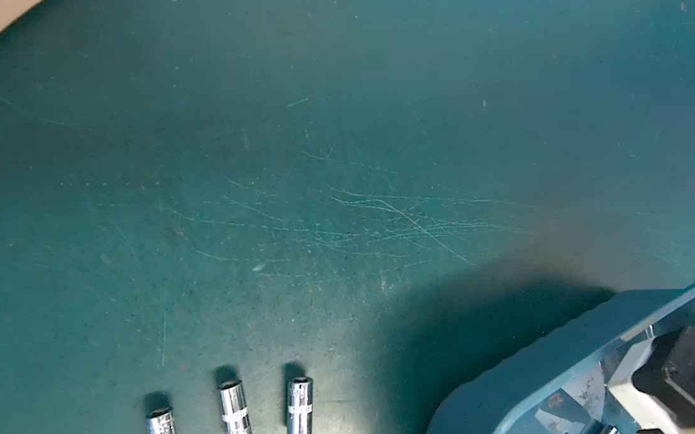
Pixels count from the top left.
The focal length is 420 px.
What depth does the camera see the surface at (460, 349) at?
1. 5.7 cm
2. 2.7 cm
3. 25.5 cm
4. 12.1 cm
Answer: 3
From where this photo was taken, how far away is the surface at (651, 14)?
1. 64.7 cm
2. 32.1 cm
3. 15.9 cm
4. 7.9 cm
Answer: 2
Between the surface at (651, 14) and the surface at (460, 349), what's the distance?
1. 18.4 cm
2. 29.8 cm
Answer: 2
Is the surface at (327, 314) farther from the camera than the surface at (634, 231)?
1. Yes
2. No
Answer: 2
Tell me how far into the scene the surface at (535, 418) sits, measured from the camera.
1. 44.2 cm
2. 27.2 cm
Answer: 2
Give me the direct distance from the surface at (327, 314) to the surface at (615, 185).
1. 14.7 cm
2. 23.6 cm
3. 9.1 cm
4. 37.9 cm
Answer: 2
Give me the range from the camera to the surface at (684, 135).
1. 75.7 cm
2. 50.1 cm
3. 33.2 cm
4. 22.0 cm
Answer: 3
